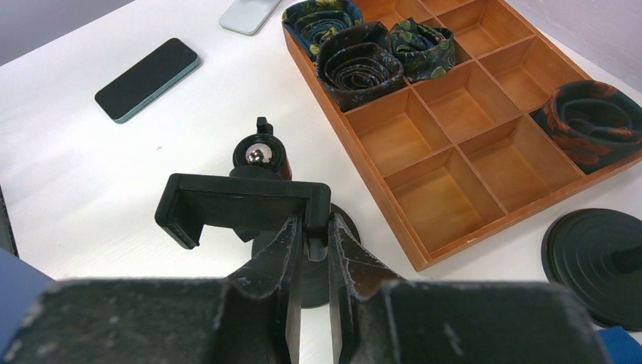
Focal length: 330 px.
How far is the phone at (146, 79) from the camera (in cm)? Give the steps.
Physical span: about 14.5 cm
Endpoints: (105, 112), (188, 47)
Span in the image = sqrt((188 - 105)^2 + (112 - 47)^2) = 105 px
Depth = focal length * physical span / span in the image = 330 * 14.5 / 105 = 45.6 cm
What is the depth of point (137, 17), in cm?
52.6
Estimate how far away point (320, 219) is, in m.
0.13
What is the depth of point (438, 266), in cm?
32.4
